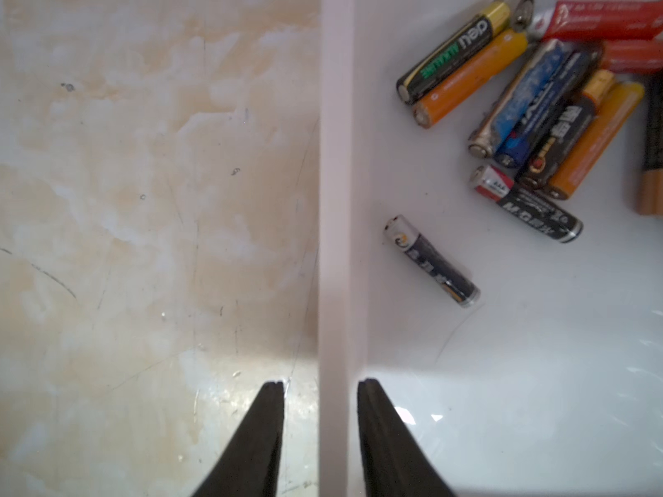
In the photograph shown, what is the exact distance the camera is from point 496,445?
12.7 cm

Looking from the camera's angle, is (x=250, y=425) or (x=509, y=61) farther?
(x=509, y=61)

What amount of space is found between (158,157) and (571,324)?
0.187 meters

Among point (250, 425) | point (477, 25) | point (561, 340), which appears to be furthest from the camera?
point (561, 340)

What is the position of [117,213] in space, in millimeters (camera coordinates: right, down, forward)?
(-94, -14, 116)

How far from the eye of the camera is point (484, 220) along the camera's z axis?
0.118 meters

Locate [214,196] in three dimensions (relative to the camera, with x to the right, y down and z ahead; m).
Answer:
(-0.051, -0.021, 0.116)

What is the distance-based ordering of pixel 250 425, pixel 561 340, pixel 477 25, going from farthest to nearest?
pixel 561 340
pixel 477 25
pixel 250 425

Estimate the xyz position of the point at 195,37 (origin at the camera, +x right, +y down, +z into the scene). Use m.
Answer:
(-0.057, -0.081, 0.111)

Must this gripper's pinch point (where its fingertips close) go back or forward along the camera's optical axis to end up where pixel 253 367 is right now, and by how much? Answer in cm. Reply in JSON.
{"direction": "forward", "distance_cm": 2.7}

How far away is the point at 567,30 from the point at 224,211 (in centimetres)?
14.4

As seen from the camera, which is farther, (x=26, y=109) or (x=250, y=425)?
(x=26, y=109)

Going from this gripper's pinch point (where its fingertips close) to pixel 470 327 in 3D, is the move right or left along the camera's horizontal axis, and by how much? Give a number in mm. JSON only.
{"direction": "right", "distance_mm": 63}

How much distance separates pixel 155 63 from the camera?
111 millimetres

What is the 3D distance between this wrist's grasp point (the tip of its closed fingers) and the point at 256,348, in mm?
40

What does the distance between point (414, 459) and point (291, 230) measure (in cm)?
8.3

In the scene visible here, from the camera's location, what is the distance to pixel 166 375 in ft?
0.403

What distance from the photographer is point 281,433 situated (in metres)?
0.098

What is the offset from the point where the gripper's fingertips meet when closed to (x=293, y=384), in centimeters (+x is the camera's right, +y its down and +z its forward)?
(-1.3, 0.7, 2.8)

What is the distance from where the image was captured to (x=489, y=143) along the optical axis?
0.353 ft

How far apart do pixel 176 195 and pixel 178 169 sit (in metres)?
0.010

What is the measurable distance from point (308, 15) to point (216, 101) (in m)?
0.049

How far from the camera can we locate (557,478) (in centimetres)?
12.8

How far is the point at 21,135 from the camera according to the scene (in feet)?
0.368

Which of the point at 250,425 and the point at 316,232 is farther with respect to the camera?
the point at 316,232

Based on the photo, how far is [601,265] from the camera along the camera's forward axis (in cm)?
12.1
